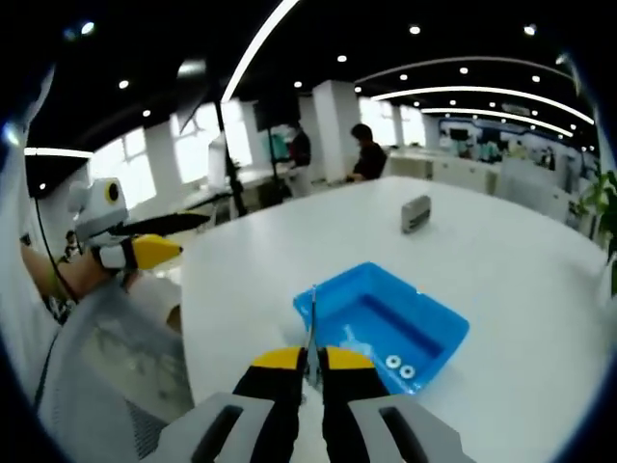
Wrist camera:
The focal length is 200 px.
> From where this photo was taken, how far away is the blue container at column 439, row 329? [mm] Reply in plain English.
Maybe 182 millimeters.
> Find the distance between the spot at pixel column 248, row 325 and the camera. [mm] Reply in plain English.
The depth is 272 millimeters.
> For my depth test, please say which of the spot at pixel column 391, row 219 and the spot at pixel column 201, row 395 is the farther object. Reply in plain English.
The farther one is the spot at pixel column 391, row 219.
